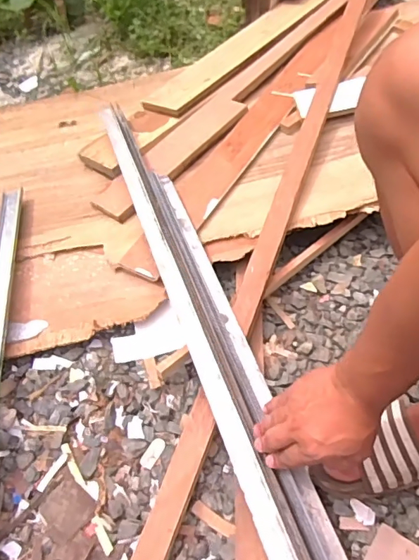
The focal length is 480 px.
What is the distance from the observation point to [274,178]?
89.4cm

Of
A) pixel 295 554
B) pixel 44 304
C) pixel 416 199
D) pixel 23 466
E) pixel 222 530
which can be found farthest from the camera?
pixel 44 304

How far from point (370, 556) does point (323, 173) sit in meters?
0.596

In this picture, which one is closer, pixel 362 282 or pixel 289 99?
pixel 362 282

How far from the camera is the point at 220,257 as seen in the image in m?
0.810

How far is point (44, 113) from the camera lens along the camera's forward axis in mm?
1165

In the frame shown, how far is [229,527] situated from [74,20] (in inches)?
58.60

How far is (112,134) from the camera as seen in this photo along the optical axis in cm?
94.0

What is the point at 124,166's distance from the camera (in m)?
0.894

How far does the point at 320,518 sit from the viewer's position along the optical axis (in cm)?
54.2

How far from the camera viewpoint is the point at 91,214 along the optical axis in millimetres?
915

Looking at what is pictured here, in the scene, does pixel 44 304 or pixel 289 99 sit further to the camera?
pixel 289 99

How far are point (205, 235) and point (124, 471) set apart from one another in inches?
15.75

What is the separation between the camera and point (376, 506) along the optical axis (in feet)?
1.936

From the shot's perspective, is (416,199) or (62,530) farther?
(62,530)

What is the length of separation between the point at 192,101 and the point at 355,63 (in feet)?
1.193

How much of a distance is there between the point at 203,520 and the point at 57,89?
118.8 centimetres

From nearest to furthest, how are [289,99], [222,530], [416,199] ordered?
1. [416,199]
2. [222,530]
3. [289,99]

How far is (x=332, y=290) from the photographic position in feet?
2.644

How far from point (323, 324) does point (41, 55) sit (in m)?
1.194

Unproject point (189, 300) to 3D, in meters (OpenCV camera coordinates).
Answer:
(-0.030, 0.031, 0.706)

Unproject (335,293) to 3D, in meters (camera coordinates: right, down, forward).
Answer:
(0.210, 0.023, 0.802)

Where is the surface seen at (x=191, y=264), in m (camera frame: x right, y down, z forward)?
(-0.028, -0.025, 0.756)
